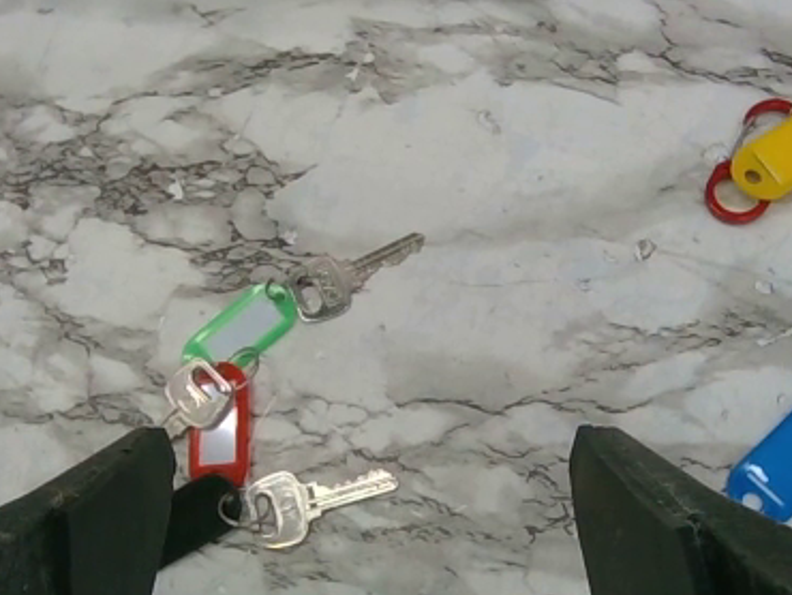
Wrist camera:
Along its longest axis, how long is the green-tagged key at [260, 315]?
I make the green-tagged key at [260, 315] about 0.039 meters.
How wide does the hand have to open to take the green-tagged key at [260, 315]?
Something like 0.022 meters.
